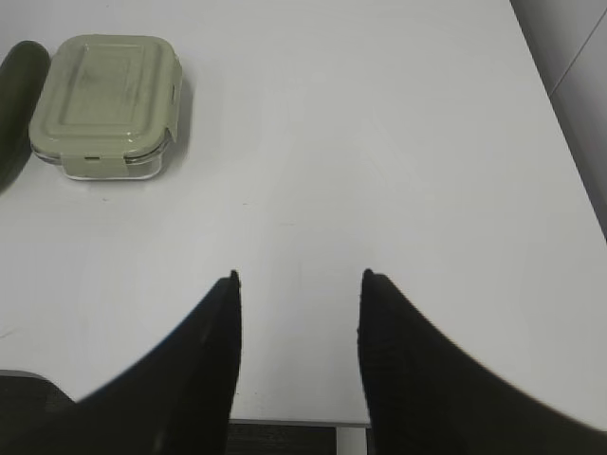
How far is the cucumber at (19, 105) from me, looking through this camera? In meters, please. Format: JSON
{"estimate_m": 0.390}
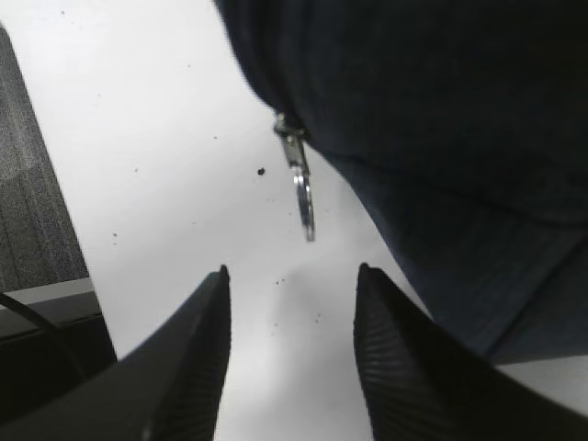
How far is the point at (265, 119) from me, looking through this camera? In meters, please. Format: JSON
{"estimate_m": 0.195}
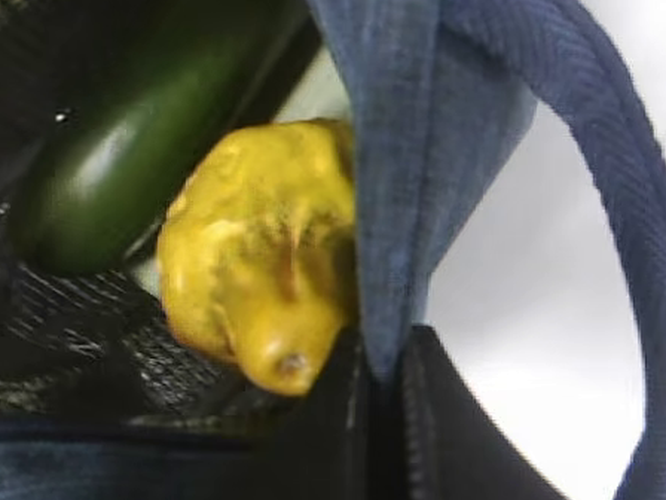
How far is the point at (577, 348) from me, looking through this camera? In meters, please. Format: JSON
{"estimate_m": 0.269}
